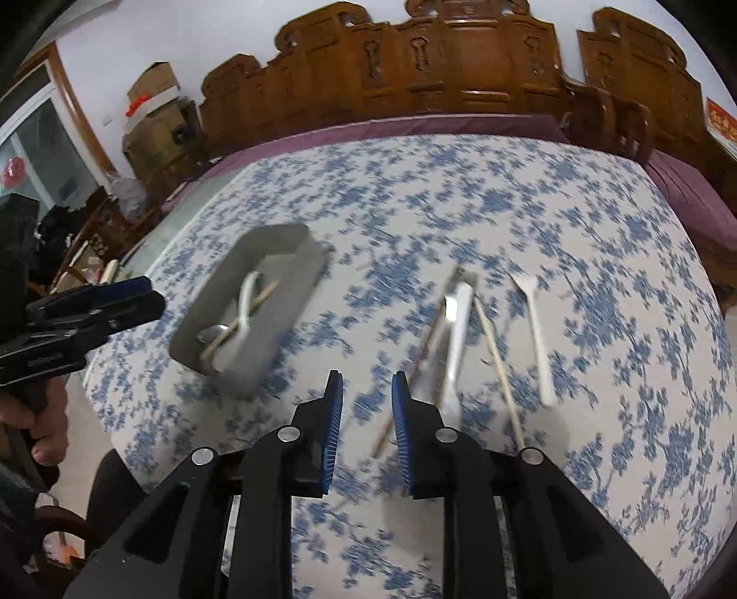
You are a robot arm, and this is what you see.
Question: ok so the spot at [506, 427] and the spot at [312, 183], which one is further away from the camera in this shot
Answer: the spot at [312, 183]

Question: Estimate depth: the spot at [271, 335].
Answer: 0.277 m

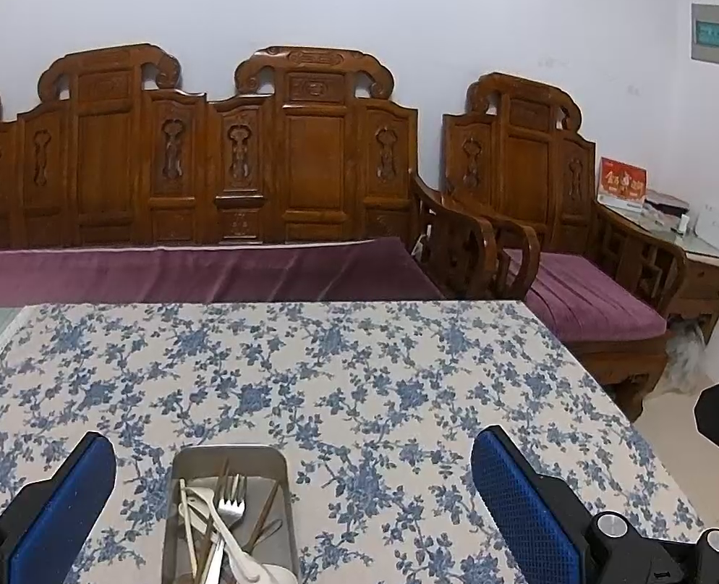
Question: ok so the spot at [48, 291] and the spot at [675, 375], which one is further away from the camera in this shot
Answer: the spot at [675, 375]

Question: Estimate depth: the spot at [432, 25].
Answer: 1.358 m

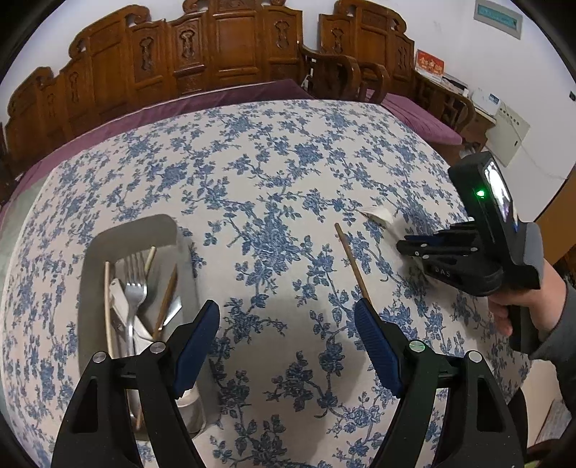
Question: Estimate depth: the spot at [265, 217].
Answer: 0.275 m

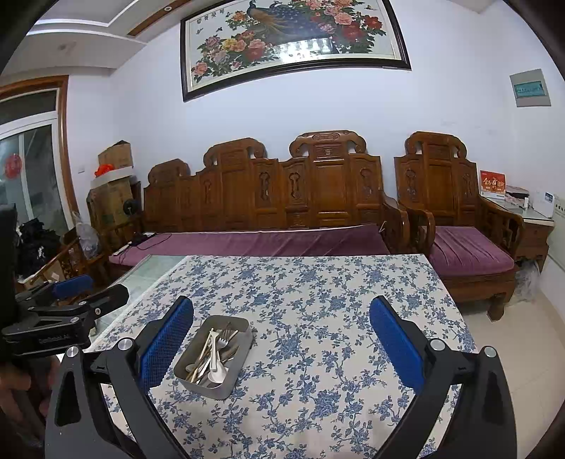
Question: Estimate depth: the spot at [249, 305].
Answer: 0.631 m

